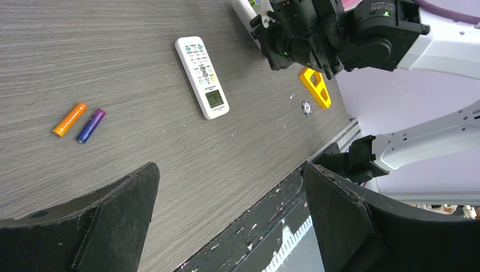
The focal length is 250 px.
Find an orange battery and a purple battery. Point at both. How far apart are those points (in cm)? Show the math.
Orange battery: pixel (75, 113), depth ~ 26.6 cm
Purple battery: pixel (89, 128), depth ~ 27.3 cm
Gap across the image ~ 2.0 cm
Depth gap = 27.3 - 26.6 = 0.7 cm
Total distance = sqrt(gap across the image**2 + depth gap**2) = sqrt(2.0**2 + 0.7**2) = 2.1 cm
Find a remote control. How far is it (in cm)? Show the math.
Location: (189, 45)
Edge pixels: (186, 37), (218, 115)
Apparent span = sqrt((218 - 186)**2 + (115 - 37)**2) = 84 px
Physical span ~ 13.0 cm
Depth = focal length * physical span / apparent span = 250 * 13.0 / 84 = 38.7 cm
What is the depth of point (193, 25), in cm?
41.7
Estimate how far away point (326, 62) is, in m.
0.330
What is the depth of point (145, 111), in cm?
33.2
